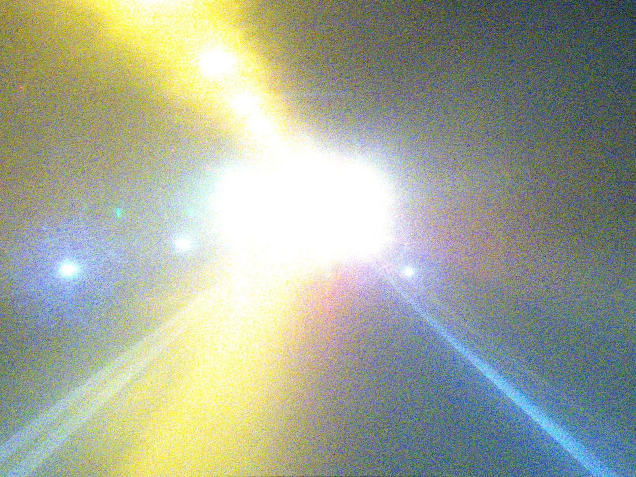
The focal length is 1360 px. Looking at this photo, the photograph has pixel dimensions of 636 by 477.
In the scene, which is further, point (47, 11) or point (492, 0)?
point (47, 11)

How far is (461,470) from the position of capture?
8.08 meters

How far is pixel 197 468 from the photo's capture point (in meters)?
8.01

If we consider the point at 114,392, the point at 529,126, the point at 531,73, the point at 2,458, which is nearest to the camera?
the point at 2,458

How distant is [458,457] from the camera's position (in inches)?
333

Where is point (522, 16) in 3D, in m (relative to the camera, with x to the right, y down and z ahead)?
(3.03, -3.27, 20.18)

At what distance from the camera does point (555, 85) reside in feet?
64.4

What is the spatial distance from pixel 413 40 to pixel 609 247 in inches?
546

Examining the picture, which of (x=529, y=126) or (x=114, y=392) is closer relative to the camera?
(x=114, y=392)

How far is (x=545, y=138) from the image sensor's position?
21.0 meters

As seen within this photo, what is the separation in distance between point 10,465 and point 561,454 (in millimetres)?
3417

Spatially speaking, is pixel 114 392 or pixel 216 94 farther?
pixel 216 94

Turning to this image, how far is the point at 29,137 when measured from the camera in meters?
31.5

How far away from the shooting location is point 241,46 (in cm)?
2997

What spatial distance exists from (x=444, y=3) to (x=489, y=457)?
52.6ft

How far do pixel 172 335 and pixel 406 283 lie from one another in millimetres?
11866

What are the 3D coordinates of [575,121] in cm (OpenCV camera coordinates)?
(346, -156, 1830)

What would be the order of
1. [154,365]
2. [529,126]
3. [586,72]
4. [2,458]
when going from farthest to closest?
1. [529,126]
2. [586,72]
3. [154,365]
4. [2,458]

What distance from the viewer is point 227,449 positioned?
29.3ft

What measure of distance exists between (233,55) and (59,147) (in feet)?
20.4

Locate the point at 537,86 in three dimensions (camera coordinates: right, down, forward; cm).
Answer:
(336, -231, 2086)

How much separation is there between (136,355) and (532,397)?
185 inches

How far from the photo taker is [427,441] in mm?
9028
